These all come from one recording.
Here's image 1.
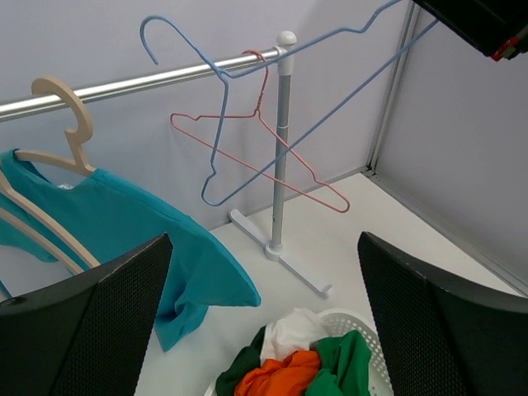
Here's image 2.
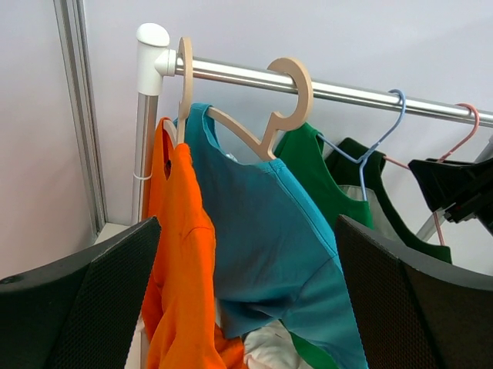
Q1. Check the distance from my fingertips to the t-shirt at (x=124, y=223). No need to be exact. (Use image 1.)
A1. ~336mm

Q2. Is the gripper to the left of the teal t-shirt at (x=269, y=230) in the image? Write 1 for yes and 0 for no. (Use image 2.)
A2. 1

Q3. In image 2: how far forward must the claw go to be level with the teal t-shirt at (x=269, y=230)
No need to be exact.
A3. ~131mm

